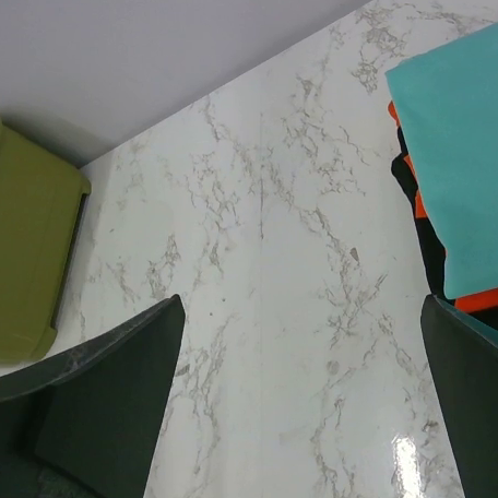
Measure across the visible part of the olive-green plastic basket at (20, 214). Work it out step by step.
Real size ≈ 33.3 cm
Edge pixels: (24, 138), (24, 359)
Size in pixels = 359 − 138 = 221 px
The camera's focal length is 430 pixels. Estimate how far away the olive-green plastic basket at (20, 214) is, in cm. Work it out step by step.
Distance = focal length × real size / size in pixels = 430 × 33.3 / 221 = 64.8 cm
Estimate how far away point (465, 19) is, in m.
0.424
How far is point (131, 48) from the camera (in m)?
0.568
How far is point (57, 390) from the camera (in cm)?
7.6
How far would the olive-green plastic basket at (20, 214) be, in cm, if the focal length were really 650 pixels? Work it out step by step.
Distance = focal length × real size / size in pixels = 650 × 33.3 / 221 = 97.9 cm
